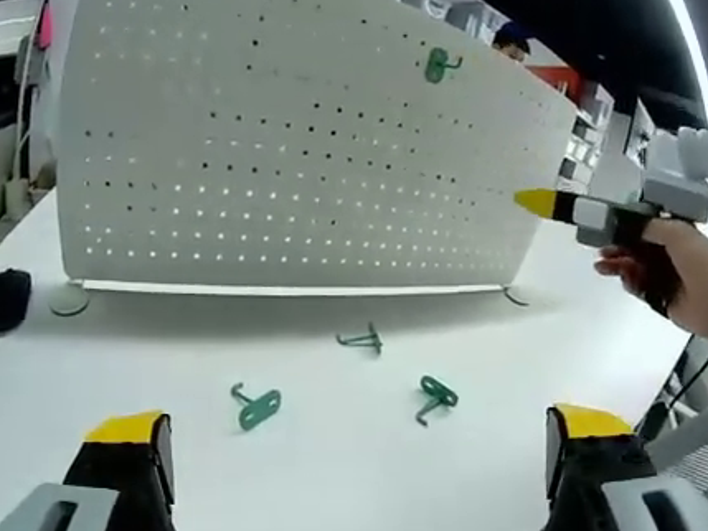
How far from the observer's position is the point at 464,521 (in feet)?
0.677

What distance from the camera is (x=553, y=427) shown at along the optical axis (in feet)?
0.304

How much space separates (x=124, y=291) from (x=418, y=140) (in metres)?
0.392

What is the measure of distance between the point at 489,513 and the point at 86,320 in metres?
0.416

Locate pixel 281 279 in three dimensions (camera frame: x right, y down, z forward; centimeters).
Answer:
(-8.9, 1.7, 42.1)

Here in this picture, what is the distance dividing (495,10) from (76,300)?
376.7cm

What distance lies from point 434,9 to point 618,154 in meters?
3.567

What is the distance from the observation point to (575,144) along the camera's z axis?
3.382 m

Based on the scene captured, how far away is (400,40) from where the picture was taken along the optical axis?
0.323 m

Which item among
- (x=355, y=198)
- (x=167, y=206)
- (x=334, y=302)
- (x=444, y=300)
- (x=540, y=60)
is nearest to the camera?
(x=167, y=206)

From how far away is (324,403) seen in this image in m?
0.297

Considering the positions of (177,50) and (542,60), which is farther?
(542,60)

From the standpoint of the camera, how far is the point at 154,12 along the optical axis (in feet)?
0.716

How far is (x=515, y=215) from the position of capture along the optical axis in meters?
0.535

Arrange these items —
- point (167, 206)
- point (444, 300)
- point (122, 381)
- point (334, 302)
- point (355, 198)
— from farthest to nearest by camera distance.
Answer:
point (444, 300) → point (334, 302) → point (355, 198) → point (167, 206) → point (122, 381)

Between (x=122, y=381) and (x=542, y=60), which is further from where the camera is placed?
(x=542, y=60)

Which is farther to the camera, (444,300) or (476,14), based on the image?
(476,14)

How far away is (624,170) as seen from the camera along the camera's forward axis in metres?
3.729

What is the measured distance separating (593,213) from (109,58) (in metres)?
0.447

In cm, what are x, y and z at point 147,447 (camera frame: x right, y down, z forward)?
(-5.6, 5.1, 7.4)

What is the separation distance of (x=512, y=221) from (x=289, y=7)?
46.2 centimetres

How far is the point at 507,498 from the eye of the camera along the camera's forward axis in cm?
22.9

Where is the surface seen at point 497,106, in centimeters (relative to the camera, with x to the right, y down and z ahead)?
(19.6, -21.5, 41.2)
